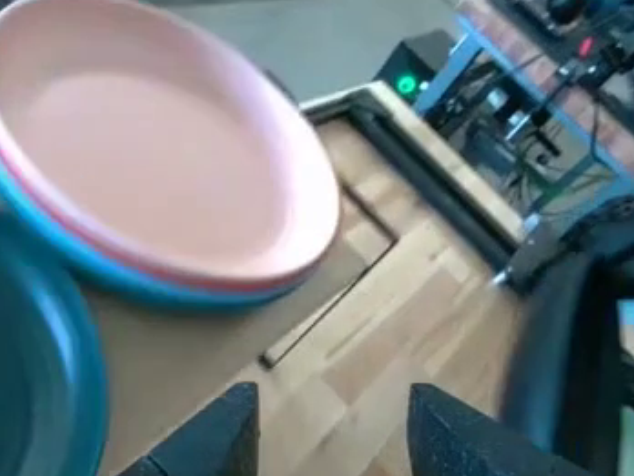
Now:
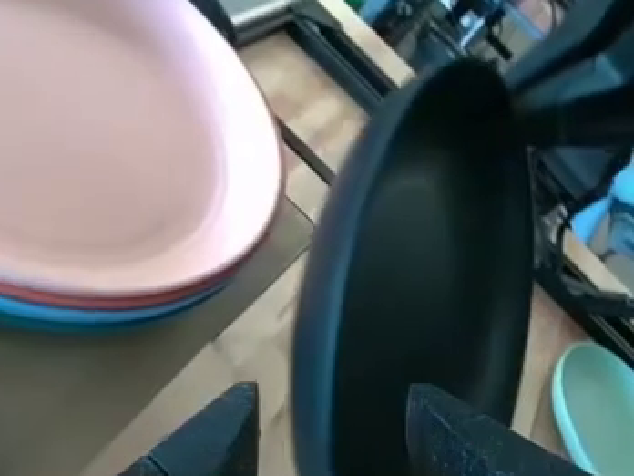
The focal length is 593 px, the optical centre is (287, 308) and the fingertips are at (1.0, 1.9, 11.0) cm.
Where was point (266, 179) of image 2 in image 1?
[329, 209]
